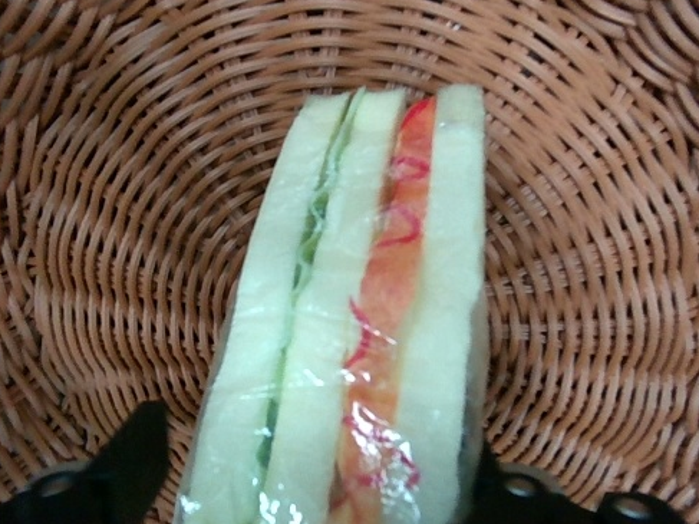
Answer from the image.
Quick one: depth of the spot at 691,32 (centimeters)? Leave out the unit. 12.7
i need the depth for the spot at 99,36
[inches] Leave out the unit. 6.1
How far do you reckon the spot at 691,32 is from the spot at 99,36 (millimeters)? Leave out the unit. 155
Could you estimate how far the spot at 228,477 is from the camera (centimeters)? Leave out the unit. 10.2
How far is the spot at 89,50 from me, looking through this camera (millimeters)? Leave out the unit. 159
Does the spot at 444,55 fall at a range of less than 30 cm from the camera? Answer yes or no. Yes
